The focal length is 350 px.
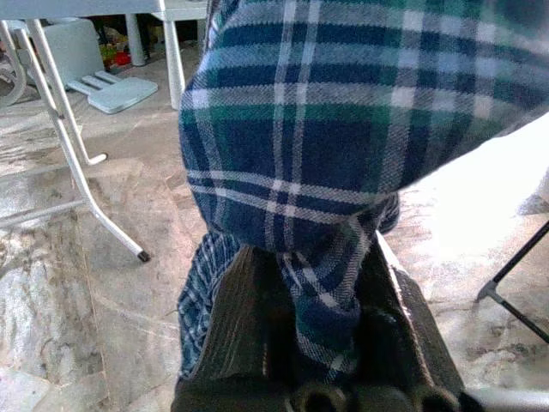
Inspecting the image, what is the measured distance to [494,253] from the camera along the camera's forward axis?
3.828 feet

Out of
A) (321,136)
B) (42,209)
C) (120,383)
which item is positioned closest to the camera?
(321,136)

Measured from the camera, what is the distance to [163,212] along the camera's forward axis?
1.175m

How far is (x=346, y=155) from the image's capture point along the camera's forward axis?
0.185ft

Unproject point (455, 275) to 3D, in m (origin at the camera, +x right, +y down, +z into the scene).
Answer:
(0.550, 0.231, 1.078)

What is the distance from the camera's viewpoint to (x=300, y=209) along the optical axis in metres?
0.058

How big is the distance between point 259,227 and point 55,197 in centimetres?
137.2

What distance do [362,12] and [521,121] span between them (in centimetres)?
3.4

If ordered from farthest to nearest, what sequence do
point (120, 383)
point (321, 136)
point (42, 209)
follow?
1. point (42, 209)
2. point (120, 383)
3. point (321, 136)

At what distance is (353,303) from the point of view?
6.0 centimetres

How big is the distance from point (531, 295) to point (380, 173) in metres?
1.275

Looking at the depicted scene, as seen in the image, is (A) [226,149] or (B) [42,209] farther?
(B) [42,209]

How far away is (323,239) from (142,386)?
880 mm

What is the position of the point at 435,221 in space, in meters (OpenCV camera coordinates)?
(0.568, 0.075, 1.258)

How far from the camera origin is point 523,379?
850mm

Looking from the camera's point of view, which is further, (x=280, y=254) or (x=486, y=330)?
(x=486, y=330)

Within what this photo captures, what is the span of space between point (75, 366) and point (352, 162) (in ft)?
3.160

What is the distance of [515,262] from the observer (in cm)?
95.5

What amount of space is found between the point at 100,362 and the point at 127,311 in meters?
0.132

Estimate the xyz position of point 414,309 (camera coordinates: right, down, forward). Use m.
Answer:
(0.024, 0.019, 0.061)

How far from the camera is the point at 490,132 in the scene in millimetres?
58

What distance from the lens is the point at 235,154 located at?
0.198 feet

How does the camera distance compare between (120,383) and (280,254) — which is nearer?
(280,254)
